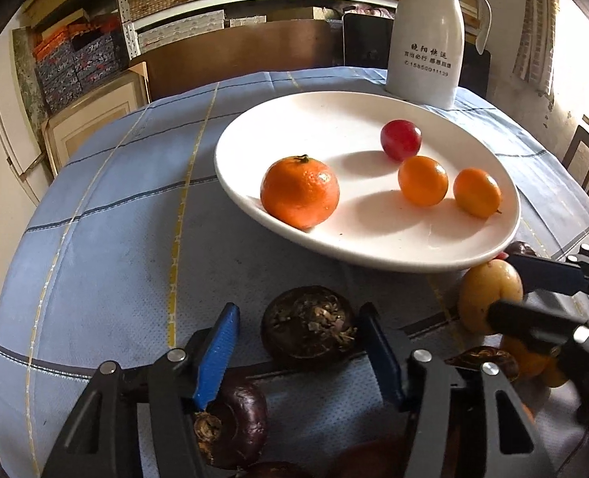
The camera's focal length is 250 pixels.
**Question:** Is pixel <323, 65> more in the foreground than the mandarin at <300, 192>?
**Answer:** nope

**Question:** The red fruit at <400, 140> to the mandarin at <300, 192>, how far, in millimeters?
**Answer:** 121 millimeters

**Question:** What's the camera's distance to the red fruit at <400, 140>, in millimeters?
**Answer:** 183 millimeters

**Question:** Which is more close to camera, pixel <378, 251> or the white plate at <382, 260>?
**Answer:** the white plate at <382, 260>

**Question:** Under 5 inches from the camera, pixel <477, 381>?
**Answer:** yep

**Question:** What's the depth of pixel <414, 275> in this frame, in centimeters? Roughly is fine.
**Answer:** 14 centimeters

